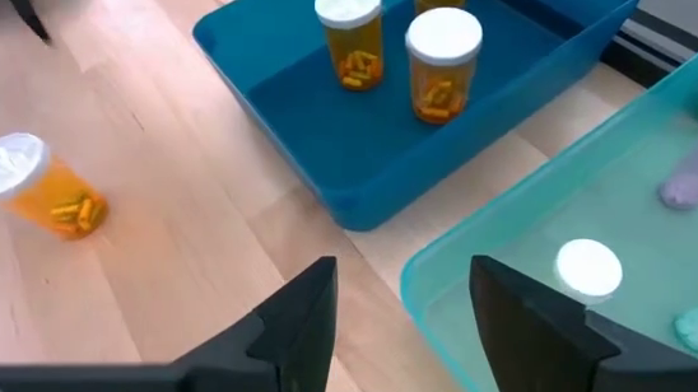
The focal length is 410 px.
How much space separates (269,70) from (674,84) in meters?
0.282

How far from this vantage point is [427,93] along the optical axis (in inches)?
11.01

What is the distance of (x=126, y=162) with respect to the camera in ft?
1.068

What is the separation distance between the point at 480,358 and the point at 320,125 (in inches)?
7.70

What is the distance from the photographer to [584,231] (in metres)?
0.247

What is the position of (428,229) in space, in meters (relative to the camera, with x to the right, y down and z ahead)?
(0.051, 0.021, 0.262)

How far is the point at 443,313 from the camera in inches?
9.22

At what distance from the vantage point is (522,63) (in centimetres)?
32.2

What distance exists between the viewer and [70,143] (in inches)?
13.53

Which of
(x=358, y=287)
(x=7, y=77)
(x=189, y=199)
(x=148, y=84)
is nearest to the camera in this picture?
(x=358, y=287)

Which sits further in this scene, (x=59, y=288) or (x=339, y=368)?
(x=59, y=288)

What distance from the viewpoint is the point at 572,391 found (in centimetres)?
6.2

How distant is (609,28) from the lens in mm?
264

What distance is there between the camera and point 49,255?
291 millimetres

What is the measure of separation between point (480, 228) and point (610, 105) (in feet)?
0.568

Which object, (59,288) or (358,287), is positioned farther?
(59,288)

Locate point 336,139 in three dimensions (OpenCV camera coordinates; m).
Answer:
(-0.008, -0.042, 0.309)

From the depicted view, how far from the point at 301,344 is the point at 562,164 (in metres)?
0.185

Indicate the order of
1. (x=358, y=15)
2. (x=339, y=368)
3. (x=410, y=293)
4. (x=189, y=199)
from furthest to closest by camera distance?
(x=189, y=199) > (x=358, y=15) > (x=339, y=368) > (x=410, y=293)

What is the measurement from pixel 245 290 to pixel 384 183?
0.112m

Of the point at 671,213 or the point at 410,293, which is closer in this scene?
the point at 410,293

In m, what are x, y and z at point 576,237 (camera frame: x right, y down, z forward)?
(0.138, 0.025, 0.246)

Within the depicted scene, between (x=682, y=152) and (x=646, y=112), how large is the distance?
57 mm
